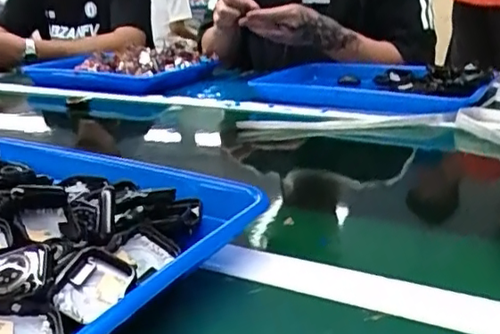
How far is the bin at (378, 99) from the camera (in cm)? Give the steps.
Edges: (247, 83), (485, 93)
Real size ≈ 37.9 cm
Size in pixels = √((485 − 247)² + (93 − 83)²) = 238 px
Focal length ≈ 580 px
Distance from the camera = focal length × real size / size in pixels = 580 × 37.9 / 238 = 92.4 cm
